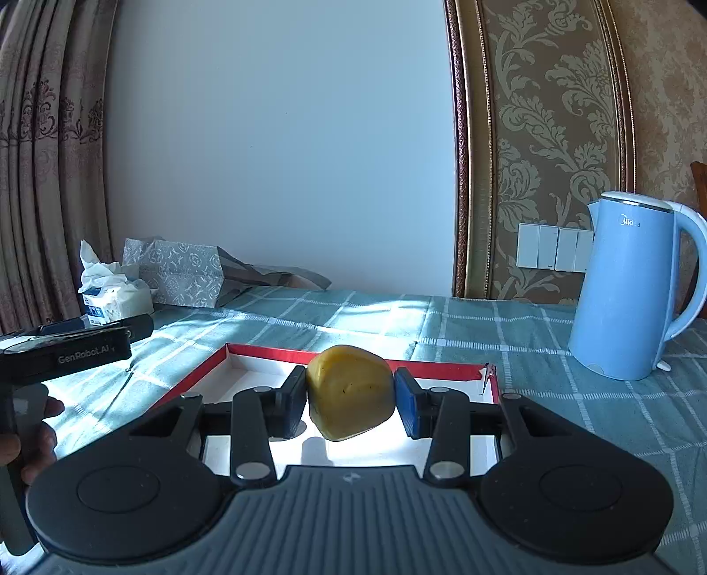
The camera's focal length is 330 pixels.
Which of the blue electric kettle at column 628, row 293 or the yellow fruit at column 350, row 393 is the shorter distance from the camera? yellow fruit
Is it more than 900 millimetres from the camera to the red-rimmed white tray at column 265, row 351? no
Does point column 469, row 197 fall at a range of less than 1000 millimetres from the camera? yes
